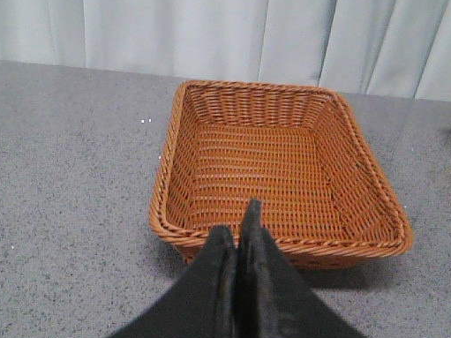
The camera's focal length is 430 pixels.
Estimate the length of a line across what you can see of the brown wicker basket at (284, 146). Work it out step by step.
Physical size: about 24.2 cm
Opposite edges: (159, 168), (387, 182)
Size in the image = sqrt((387 - 159)^2 + (182 - 168)^2) = 228 px
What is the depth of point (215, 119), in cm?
64.5
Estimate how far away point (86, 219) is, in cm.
46.7
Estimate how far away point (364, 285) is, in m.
0.428
